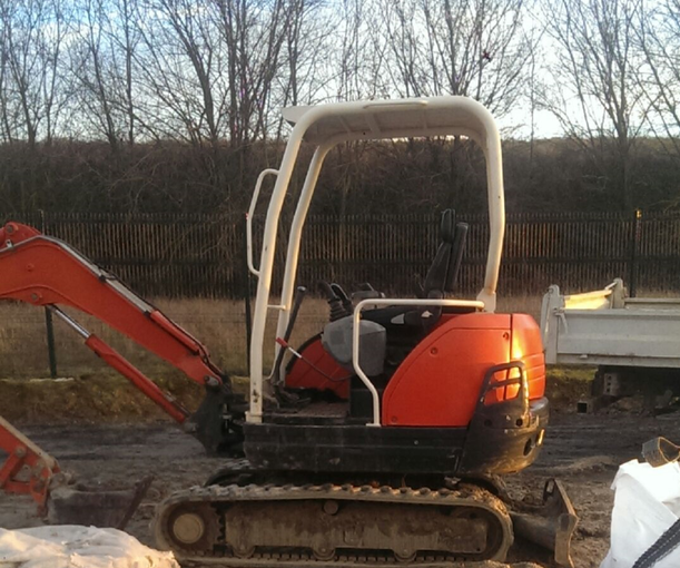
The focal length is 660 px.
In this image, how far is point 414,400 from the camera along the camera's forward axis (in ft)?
12.0

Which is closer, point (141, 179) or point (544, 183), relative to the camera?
point (141, 179)

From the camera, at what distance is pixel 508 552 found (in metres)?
4.12

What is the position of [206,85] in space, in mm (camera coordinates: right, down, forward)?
(-3328, -4951, 16344)

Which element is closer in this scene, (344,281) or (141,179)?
(344,281)

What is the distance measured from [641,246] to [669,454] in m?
8.95

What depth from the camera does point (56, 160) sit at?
18.5 metres

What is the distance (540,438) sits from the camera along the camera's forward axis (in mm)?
3941

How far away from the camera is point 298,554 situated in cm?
393

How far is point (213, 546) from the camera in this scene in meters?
3.95

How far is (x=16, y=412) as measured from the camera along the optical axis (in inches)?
316

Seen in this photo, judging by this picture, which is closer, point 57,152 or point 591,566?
point 591,566

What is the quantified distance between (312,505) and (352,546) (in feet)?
1.10

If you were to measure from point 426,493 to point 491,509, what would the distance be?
371 mm

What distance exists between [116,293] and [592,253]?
950 cm

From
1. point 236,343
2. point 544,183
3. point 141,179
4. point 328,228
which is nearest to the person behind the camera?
point 236,343

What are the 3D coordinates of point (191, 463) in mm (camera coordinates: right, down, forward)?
(-1422, 1727, 6301)

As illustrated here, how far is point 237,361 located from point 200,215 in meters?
4.73

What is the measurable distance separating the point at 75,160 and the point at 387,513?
17105mm

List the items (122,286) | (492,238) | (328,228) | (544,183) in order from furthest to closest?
1. (544,183)
2. (328,228)
3. (122,286)
4. (492,238)

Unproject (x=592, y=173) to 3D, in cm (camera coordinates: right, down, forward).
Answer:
(785, -344, 2038)

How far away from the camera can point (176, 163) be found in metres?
16.7

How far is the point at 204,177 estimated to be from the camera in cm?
1634
